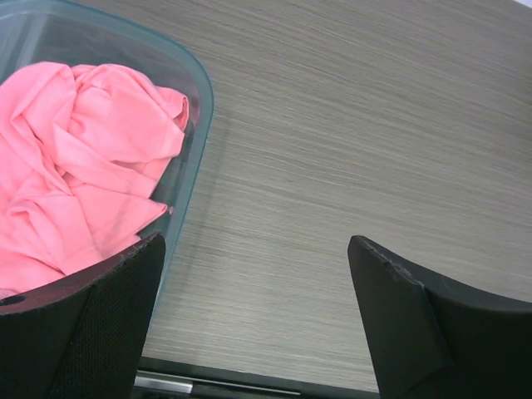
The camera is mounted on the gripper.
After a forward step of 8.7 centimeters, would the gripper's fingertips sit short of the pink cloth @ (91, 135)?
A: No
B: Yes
B
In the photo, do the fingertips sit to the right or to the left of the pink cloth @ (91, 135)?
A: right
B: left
A
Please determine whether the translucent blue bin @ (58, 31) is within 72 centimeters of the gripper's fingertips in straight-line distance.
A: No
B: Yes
B
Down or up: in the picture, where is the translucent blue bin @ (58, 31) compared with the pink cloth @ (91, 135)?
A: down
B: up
B
